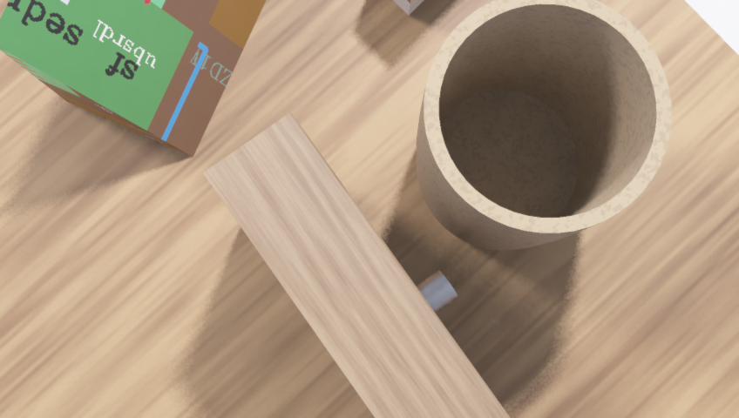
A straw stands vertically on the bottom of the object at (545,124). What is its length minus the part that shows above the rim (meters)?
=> 0.087 m
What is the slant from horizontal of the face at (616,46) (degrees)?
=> 90 degrees
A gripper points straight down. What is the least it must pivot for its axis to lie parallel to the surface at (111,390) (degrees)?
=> 90 degrees
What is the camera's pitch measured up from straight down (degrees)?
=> 7 degrees
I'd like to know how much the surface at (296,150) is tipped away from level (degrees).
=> 0 degrees
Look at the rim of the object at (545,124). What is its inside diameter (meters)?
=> 0.056 m
